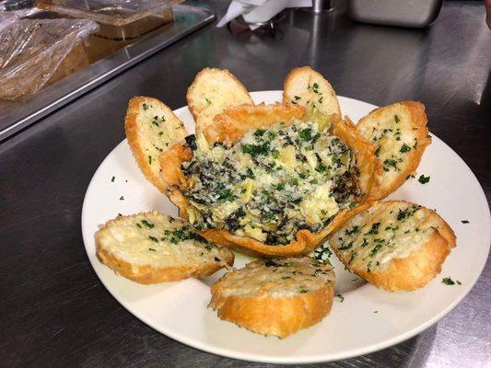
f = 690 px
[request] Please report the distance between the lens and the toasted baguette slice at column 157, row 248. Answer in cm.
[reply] approx. 48.0 centimetres
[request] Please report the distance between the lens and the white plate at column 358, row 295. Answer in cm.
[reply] approx. 46.3 centimetres
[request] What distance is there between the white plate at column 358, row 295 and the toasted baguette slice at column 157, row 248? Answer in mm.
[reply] approx. 142 millimetres
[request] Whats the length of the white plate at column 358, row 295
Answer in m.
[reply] approx. 0.259 metres
